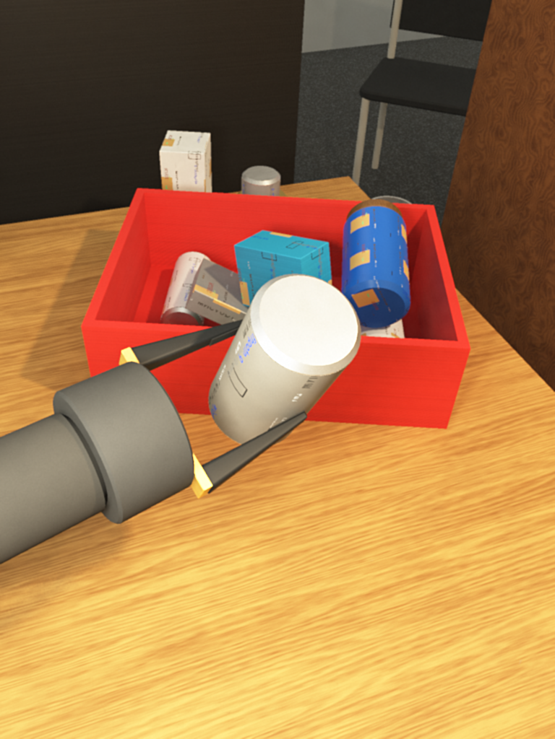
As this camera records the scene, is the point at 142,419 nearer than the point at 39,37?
Yes

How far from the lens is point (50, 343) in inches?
34.29

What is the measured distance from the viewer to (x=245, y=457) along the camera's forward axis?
399mm

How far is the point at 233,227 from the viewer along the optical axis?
3.134ft

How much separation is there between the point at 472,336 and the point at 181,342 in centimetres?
59.0

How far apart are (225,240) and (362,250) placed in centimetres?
25.5

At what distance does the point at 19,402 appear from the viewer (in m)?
0.79

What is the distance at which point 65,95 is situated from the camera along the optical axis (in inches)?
49.23

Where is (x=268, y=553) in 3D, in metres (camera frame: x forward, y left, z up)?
(0.657, 0.009, -0.175)

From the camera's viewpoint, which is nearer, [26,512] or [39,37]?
[26,512]

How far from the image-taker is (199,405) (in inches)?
30.74

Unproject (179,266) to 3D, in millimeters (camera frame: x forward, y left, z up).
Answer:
(920, 130, 137)

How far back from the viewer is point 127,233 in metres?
0.85

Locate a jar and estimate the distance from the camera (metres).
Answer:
(376,263), 0.765 metres

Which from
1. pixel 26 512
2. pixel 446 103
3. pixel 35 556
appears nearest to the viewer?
pixel 26 512

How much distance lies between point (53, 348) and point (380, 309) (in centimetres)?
40.7

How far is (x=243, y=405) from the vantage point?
1.404 ft

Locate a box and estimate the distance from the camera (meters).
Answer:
(216, 294), 0.824 meters

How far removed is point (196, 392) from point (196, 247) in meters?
0.29
